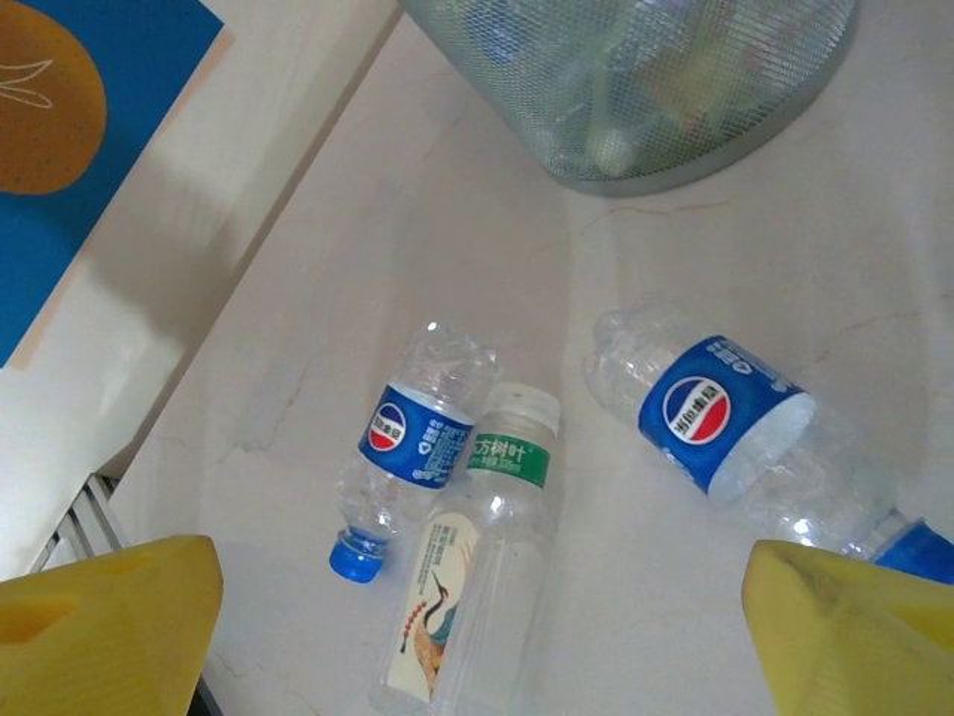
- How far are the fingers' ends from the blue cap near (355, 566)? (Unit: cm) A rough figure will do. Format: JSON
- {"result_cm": 26}
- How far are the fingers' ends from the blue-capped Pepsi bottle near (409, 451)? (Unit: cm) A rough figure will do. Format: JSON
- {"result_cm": 23}
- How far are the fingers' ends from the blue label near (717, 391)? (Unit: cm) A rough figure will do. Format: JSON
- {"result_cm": 16}
